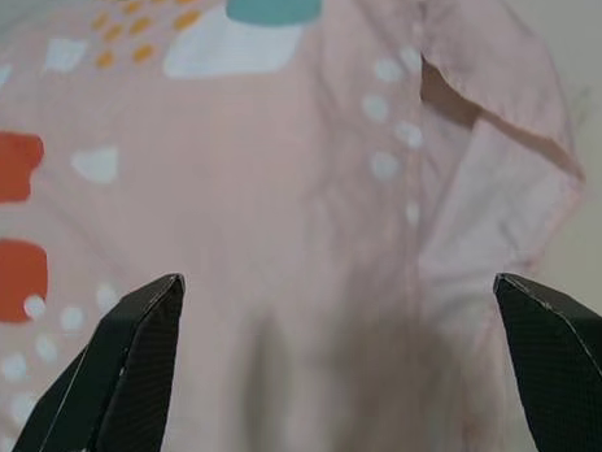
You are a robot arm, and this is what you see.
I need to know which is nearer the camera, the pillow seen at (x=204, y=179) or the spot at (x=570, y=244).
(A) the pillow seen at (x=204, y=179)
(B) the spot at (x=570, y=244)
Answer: A
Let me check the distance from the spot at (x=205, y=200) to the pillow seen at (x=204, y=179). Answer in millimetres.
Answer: 9 mm.
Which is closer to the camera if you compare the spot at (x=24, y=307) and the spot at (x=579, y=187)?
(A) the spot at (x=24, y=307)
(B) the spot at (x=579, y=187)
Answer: A
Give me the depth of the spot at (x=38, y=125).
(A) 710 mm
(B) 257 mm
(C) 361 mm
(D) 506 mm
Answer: B
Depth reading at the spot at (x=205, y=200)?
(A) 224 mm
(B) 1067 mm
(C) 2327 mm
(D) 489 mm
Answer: A
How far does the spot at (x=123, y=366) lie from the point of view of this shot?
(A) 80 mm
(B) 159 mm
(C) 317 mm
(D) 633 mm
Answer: A
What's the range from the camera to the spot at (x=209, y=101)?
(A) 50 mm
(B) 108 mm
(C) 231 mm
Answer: C
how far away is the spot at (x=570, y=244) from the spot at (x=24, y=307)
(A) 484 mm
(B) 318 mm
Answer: B
